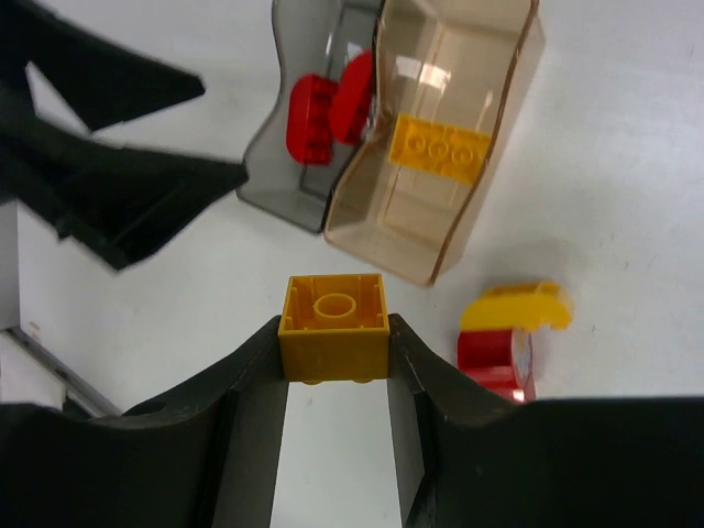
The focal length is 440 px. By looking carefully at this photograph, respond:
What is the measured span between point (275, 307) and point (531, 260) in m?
0.23

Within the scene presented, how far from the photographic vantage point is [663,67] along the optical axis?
0.764ft

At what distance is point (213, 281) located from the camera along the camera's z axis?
44.0 cm

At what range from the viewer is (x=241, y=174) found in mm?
235

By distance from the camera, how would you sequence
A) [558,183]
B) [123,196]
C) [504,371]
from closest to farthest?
[123,196] → [504,371] → [558,183]

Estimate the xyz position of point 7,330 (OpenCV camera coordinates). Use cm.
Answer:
(-58.0, 10.6, 71.7)

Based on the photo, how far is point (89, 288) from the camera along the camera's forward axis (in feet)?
1.84

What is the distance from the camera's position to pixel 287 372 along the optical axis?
0.13m

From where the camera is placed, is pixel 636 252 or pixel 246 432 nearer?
pixel 246 432

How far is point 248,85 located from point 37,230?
0.43 metres

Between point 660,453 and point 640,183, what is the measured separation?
0.873 ft

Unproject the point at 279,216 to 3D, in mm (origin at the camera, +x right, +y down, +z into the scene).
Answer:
(-51, -35, 299)

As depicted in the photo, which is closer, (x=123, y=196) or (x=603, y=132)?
(x=123, y=196)

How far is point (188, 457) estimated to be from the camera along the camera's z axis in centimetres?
5.6

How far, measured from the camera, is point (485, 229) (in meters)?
0.30

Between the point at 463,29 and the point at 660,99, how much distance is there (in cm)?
12.3

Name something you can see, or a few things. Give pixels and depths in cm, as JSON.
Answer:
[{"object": "square yellow brick", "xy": [333, 317], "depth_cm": 13.7}, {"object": "amber bin", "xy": [413, 226], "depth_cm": 32.1}]

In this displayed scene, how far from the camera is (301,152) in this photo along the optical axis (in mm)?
316
